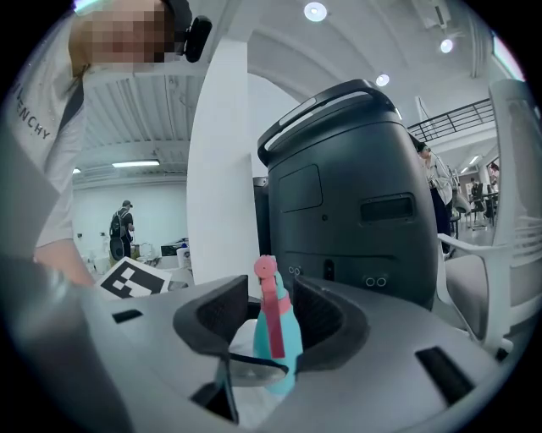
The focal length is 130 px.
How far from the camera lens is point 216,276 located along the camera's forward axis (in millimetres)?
384

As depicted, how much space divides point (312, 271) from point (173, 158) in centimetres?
398.8

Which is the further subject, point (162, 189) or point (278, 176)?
point (162, 189)

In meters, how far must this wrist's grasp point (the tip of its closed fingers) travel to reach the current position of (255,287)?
0.408

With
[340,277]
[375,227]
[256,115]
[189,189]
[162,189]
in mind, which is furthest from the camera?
[162,189]

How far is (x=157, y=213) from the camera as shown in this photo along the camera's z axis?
3.148 meters

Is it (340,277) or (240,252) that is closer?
(340,277)

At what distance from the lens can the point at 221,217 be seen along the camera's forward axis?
1.361ft

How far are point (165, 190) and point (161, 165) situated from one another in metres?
0.802

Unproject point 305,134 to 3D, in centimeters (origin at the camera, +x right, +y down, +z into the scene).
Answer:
(11.1, -25.2, 35.0)

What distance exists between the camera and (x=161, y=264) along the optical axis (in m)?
0.778

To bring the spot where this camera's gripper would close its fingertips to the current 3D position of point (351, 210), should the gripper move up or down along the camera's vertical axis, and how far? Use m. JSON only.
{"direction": "up", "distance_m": 0.064}

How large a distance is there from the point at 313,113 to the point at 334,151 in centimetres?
15.8

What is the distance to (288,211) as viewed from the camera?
1.328ft

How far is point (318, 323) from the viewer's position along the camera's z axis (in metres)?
0.067

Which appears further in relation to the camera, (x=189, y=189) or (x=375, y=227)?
(x=189, y=189)

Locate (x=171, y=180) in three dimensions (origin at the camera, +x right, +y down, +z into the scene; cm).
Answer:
(-305.2, -107.8, 334.0)

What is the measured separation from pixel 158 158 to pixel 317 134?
3875 mm

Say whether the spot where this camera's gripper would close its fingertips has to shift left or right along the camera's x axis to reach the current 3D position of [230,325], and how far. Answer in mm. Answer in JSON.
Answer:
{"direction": "left", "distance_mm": 20}

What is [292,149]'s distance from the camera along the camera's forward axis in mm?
388

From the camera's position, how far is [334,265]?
29.2cm

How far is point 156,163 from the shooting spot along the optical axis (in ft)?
7.344

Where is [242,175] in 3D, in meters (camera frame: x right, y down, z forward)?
(-0.102, -0.150, 0.467)

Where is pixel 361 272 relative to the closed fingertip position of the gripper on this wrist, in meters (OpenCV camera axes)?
(0.219, 0.081, 0.137)

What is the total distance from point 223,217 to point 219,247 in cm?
10.1

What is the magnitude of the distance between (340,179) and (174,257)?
3.765 ft

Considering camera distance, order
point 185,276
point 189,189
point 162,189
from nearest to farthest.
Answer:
point 189,189 → point 185,276 → point 162,189
